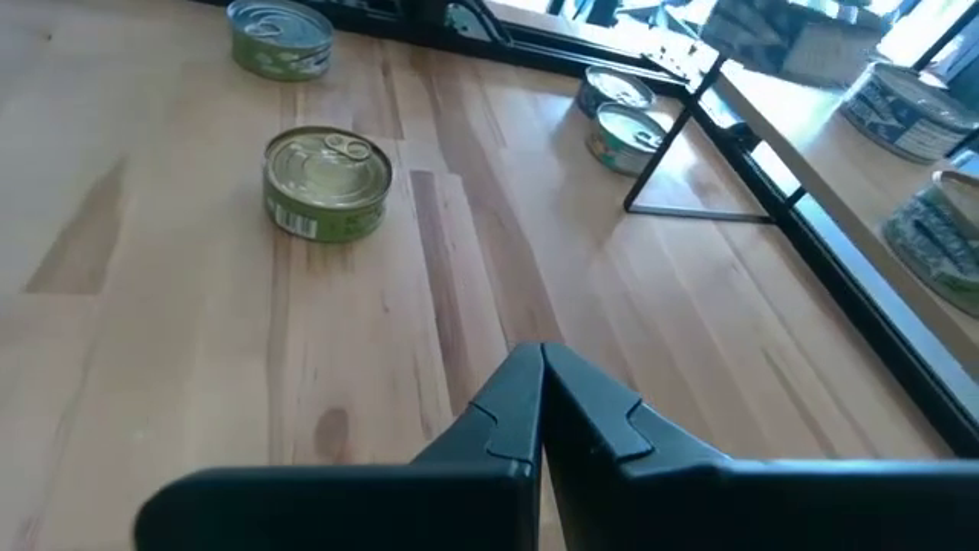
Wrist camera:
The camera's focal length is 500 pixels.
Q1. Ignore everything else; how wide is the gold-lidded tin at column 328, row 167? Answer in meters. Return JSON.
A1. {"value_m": 0.078}

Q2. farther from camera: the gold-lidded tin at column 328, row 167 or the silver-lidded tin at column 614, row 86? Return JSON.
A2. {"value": "silver-lidded tin"}

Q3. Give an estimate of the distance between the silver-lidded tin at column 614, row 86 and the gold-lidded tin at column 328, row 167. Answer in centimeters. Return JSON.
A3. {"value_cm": 36.9}

